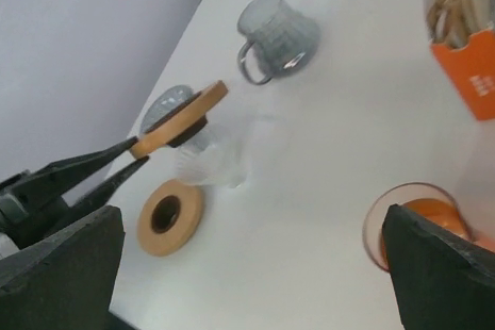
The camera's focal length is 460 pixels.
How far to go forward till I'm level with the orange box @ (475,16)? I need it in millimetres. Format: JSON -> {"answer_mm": 257}
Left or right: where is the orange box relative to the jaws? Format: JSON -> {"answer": "right"}
